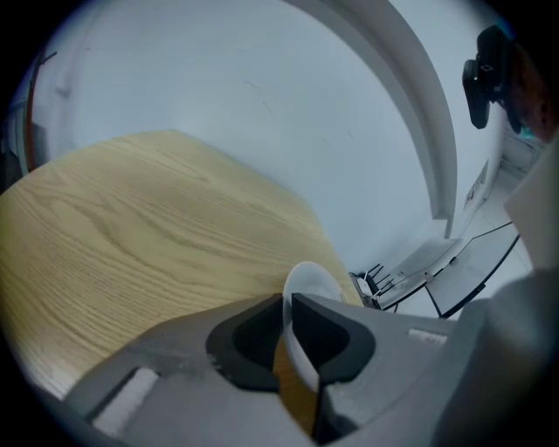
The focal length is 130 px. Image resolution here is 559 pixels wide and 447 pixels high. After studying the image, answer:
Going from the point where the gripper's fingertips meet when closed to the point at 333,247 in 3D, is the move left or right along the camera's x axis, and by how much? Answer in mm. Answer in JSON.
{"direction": "right", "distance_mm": 136}

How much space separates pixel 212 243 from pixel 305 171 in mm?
439

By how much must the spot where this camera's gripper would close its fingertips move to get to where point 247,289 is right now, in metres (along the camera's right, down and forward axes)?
(-0.043, 0.013, 0.018)

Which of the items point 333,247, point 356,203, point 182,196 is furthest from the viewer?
point 356,203

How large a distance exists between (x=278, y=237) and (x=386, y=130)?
2.053ft

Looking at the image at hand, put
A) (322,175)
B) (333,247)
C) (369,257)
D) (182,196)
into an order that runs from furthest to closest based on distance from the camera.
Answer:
1. (369,257)
2. (322,175)
3. (333,247)
4. (182,196)

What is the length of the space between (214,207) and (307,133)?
39.9cm

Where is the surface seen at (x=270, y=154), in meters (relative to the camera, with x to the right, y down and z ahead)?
(-0.038, -0.245, 0.422)

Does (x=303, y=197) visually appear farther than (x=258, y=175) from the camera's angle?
Yes

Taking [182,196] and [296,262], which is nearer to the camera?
[182,196]

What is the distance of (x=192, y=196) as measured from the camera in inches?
6.66

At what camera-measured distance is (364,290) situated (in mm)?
901

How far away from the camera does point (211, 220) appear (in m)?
0.164

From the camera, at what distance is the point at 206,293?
100mm

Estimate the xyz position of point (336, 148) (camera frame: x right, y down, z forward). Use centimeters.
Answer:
(20.8, -28.9, 43.2)

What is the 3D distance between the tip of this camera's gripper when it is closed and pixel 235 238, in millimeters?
96

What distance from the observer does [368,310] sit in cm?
6.3

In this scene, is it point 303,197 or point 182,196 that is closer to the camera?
point 182,196

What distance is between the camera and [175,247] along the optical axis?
0.109 meters

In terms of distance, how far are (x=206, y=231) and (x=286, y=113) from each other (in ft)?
1.395

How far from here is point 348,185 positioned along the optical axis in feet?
1.764

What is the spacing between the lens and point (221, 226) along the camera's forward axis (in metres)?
0.167

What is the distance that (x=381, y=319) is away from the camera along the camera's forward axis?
5.1 cm

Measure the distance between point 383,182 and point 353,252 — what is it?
52.2cm

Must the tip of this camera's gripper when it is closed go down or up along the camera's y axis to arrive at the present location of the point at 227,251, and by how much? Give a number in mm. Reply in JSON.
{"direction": "up", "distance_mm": 24}

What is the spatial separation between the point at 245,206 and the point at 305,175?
13.23 inches

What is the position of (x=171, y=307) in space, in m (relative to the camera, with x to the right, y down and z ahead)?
(-0.084, 0.063, 0.074)
